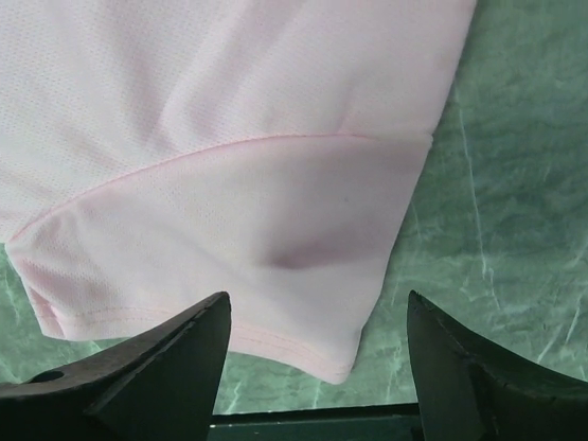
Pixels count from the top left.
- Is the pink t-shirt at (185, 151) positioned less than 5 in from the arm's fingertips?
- Yes
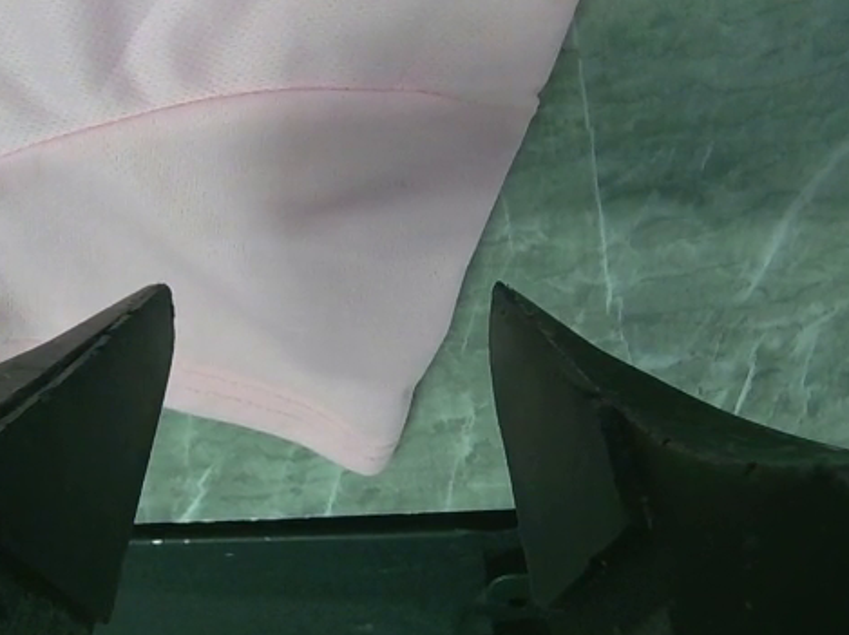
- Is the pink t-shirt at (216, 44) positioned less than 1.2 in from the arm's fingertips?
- No
